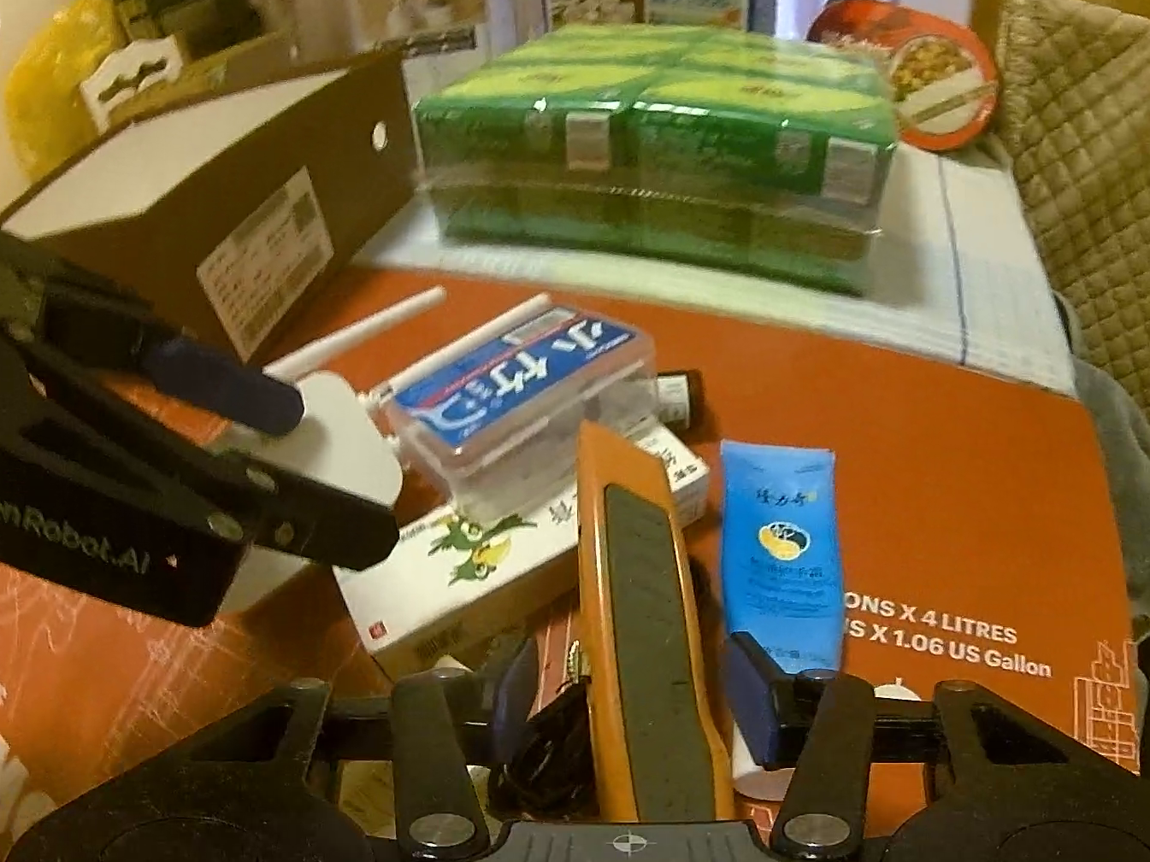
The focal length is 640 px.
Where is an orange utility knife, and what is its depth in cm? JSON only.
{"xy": [661, 759], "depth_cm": 14.9}
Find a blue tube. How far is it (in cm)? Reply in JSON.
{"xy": [780, 540], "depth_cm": 21.9}
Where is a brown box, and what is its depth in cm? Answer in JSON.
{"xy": [219, 204], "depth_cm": 24.7}
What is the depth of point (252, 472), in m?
0.111
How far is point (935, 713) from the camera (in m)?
0.080
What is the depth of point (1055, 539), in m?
0.222
